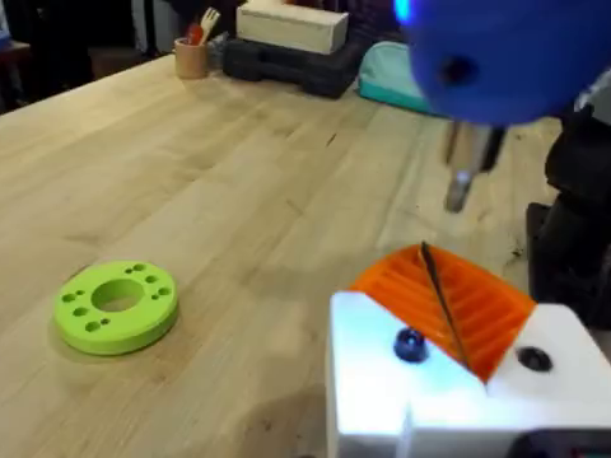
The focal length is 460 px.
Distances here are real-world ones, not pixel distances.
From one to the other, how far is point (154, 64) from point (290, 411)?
2.591 ft

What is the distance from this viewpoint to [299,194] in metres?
0.562

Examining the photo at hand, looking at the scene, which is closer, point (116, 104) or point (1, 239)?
point (1, 239)

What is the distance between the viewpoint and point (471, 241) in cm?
51.6

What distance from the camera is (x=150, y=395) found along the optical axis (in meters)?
0.318

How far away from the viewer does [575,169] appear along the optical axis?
16.66 inches

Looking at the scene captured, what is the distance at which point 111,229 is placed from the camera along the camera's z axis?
0.464 meters

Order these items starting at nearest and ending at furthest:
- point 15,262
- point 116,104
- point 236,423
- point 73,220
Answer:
1. point 236,423
2. point 15,262
3. point 73,220
4. point 116,104

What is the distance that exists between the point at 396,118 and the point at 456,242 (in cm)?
35.9

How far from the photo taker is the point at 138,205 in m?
0.505

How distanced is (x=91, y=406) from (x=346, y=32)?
88.4 centimetres

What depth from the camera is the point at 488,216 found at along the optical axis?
56.5cm

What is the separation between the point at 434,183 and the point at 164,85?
0.498 meters

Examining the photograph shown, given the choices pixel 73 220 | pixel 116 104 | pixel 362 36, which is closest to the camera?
pixel 73 220

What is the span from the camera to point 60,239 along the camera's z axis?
44.3 centimetres

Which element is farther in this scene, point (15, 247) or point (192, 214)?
point (192, 214)

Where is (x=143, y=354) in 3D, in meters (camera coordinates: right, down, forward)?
(-0.120, 0.093, 0.345)

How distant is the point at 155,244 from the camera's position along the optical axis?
0.453 meters

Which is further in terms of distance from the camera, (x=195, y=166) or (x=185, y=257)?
(x=195, y=166)

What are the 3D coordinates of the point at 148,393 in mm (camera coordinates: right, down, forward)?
(-108, 113, 318)

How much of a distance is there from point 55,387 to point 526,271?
0.438m

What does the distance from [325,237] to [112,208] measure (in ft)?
0.749

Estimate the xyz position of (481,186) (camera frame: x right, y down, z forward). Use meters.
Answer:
(0.241, -0.058, 0.631)
